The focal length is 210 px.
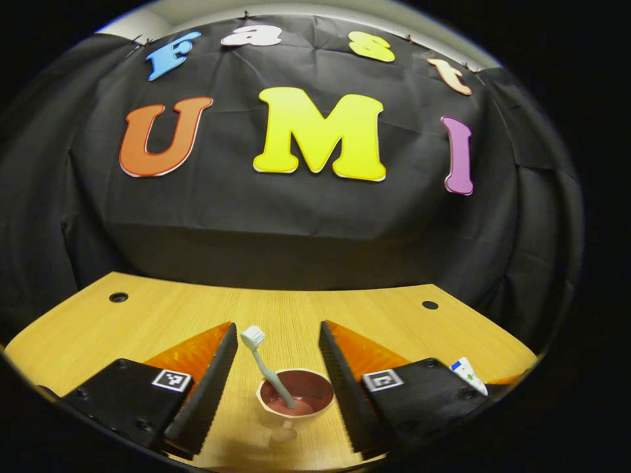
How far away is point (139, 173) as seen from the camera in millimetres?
379

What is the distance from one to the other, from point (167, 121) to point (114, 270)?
1.765 feet

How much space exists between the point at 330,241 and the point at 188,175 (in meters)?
0.391

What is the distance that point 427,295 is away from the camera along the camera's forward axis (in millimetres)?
555

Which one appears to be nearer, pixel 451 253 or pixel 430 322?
pixel 430 322

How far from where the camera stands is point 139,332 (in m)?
0.231

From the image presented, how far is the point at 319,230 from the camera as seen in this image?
0.493m

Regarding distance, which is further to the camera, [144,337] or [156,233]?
[156,233]

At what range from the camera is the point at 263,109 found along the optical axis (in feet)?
1.417

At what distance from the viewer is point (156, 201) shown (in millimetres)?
402

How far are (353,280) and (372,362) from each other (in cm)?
47.1

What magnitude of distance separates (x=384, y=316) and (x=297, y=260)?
25.8cm

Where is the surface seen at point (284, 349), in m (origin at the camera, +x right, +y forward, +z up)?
(-0.045, 0.301, -0.213)

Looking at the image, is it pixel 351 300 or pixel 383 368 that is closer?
pixel 383 368

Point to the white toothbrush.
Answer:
[278, 386]

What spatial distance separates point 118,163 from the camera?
1.167 ft

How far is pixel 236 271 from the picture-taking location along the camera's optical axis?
1.573 feet

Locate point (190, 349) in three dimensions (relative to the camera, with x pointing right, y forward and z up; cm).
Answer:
(-6.8, 8.8, -7.4)
